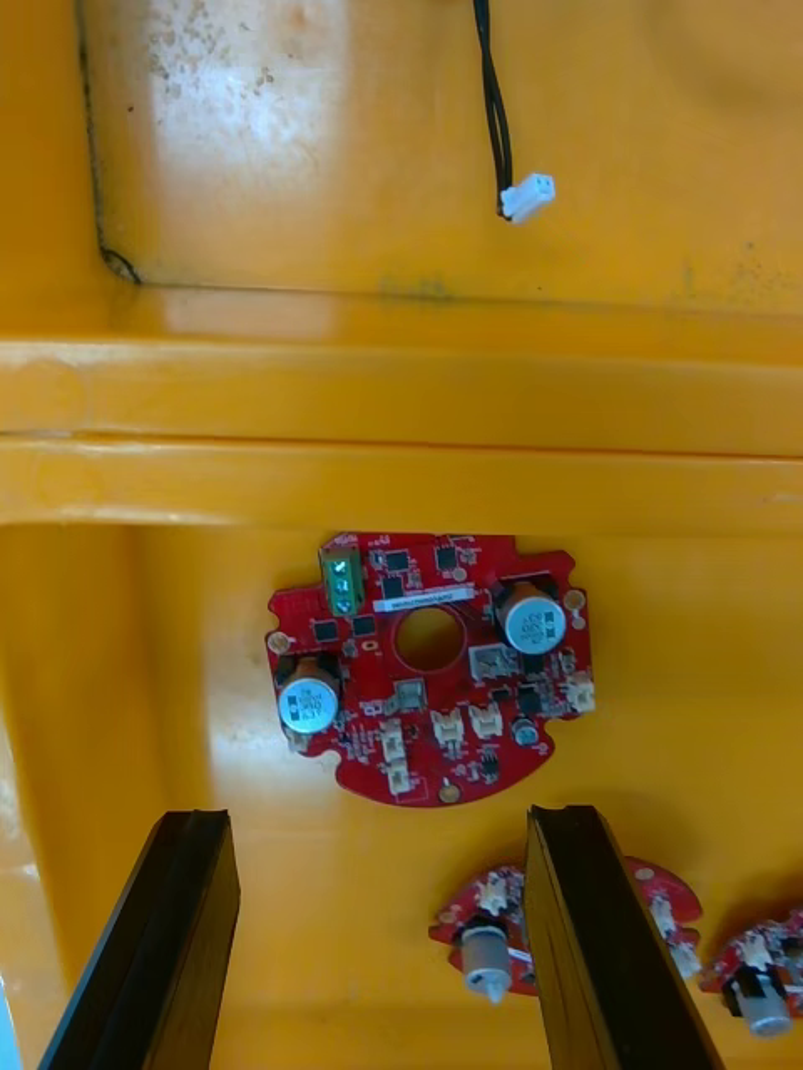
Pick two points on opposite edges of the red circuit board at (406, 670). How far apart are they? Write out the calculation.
Real span ≈ 9.2 cm
Endpoints: (271, 670), (591, 670)
Span in the image = 591 − 271 = 320 px
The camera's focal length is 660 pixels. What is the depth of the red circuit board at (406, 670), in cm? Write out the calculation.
Depth = focal length × real span / span in the image = 660 × 9.2 / 320 = 19.0 cm
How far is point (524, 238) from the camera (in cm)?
15.6
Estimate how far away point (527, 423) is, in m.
0.106
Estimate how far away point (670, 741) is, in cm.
21.4
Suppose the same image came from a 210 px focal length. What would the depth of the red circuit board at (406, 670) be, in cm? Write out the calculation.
Depth = focal length × real span / span in the image = 210 × 9.2 / 320 = 6.0 cm
